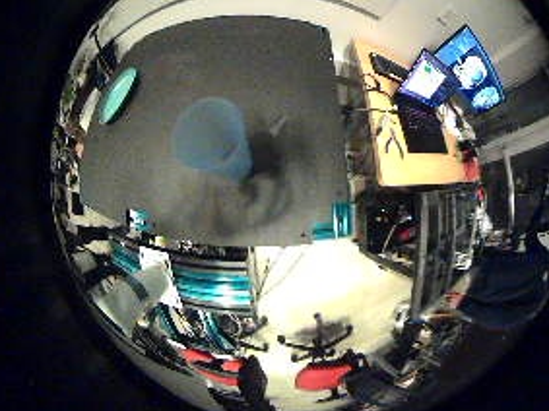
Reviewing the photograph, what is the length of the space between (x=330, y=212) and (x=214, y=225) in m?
0.263

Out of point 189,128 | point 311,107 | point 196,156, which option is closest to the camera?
point 189,128

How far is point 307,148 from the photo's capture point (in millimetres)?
330

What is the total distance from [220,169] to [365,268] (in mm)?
1583

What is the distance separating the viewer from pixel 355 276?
126.2 cm

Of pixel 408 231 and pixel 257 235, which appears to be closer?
pixel 257 235

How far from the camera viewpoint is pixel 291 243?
332mm

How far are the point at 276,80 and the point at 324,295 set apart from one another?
1.572 meters

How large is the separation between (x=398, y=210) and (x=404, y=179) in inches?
35.57

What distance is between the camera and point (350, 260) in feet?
4.123

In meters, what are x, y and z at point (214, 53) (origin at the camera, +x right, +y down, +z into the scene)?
(-0.252, -0.472, 0.323)

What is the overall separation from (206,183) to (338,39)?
0.872 metres

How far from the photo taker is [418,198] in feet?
0.996

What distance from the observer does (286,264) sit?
1.215 m

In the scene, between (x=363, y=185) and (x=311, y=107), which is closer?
(x=311, y=107)

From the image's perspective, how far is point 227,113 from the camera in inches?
7.26

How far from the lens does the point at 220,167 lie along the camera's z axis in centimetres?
16.4

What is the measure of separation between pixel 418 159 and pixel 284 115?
0.538 metres

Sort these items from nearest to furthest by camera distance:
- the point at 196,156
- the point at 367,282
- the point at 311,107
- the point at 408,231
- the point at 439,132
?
the point at 196,156 → the point at 311,107 → the point at 439,132 → the point at 408,231 → the point at 367,282

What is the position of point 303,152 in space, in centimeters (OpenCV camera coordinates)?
(6.7, -12.5, 33.0)

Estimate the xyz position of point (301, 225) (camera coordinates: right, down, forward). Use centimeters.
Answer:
(5.9, 4.7, 33.2)

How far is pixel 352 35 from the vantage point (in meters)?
0.330

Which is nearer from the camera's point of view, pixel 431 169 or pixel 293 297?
pixel 431 169
